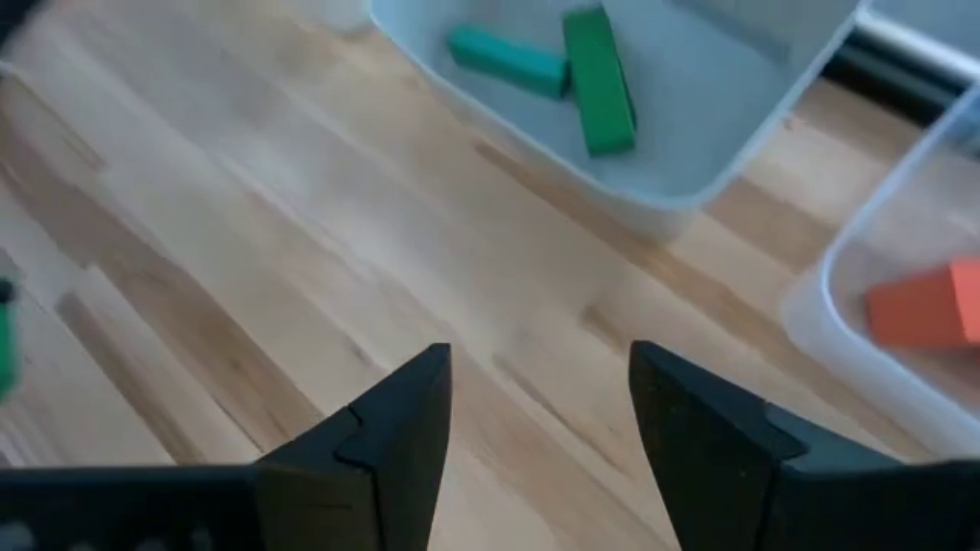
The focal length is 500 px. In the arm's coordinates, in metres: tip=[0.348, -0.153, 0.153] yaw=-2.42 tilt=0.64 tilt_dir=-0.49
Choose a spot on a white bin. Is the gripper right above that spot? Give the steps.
White bin: pixel (723, 55)
Spot straight below the gripper: (597, 379)
Error right in the picture ≈ 0.077 m
Error up in the picture ≈ 0.177 m
Picture right, in the arm's axes = (cos(yaw), sin(yaw)) = (cos(-2.42), sin(-2.42)) = (-0.751, -0.661)
Picture up, in the arm's axes = (-sin(yaw), cos(yaw)) = (0.661, -0.751)
Move = error right · picture right + error up · picture up = 0.077 · (-0.751, -0.661) + 0.177 · (0.661, -0.751) = (0.059, -0.184) m
Goal = tip + move = (0.348, -0.153) + (0.059, -0.184) = (0.407, -0.337) m
Distance to move = √(0.059² + (-0.184)²) = 0.193 m
Lined up (within 0.02 m)? 0.193 ≥ 0.02, so no
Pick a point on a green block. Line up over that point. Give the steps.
Green block: pixel (522, 66)
Spot straight below the gripper: (597, 379)
Error right in the picture ≈ -0.033 m
Error up in the picture ≈ 0.171 m
Picture right, in the arm's axes = (cos(yaw), sin(yaw)) = (cos(-2.42), sin(-2.42)) = (-0.751, -0.661)
Picture up, in the arm's axes = (-sin(yaw), cos(yaw)) = (0.661, -0.751)
Move = error right · picture right + error up · picture up = -0.033 · (-0.751, -0.661) + 0.171 · (0.661, -0.751) = (0.138, -0.107) m
Goal = tip + move = (0.348, -0.153) + (0.138, -0.107) = (0.486, -0.260) m
Distance to move = √(0.138² + (-0.107)²) = 0.175 m
Lined up to begin with (within 0.02 m)? 0.175 ≥ 0.02, so no
